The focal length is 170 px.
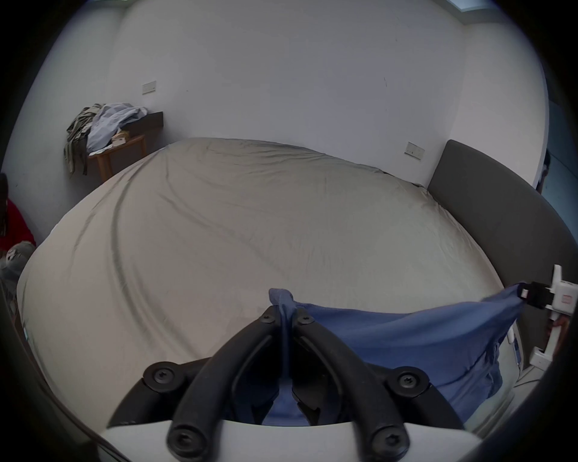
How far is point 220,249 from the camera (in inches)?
12.75

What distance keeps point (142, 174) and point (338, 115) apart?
1138mm

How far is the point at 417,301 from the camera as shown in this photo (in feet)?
0.97

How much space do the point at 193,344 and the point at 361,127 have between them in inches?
51.44

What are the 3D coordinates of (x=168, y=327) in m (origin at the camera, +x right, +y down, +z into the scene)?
(-0.179, 0.141, 0.186)

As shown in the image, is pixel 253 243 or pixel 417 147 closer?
pixel 253 243

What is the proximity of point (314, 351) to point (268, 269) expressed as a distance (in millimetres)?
250

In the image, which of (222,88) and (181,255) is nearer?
(181,255)

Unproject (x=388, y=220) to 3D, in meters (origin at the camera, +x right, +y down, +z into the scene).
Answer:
(0.353, -0.041, 0.542)

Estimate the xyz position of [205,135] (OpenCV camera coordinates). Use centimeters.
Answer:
(-62.7, -72.5, 105.4)

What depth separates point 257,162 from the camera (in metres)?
0.73

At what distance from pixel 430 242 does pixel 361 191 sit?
14.28 inches

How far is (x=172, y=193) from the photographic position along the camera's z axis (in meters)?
0.44

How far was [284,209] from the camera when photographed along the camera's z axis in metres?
0.47

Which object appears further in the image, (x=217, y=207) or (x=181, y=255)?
(x=217, y=207)

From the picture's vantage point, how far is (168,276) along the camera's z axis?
24.9 centimetres

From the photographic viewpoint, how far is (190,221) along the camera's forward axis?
36.7 centimetres

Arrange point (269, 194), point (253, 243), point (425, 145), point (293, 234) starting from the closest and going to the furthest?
1. point (253, 243)
2. point (293, 234)
3. point (269, 194)
4. point (425, 145)

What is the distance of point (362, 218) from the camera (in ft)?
1.69

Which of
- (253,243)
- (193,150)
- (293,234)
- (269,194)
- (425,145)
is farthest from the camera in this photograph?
(425,145)

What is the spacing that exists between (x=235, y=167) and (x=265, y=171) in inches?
4.99

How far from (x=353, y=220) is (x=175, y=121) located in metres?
1.44

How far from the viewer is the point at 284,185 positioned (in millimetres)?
587
